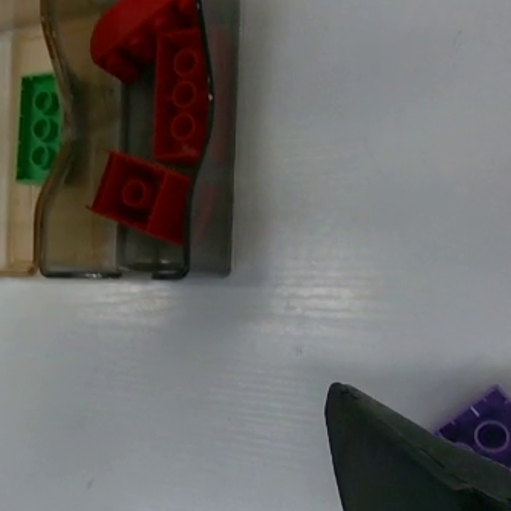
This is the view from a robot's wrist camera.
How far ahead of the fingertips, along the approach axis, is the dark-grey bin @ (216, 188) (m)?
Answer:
0.154
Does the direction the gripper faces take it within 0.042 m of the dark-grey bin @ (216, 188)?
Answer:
No.
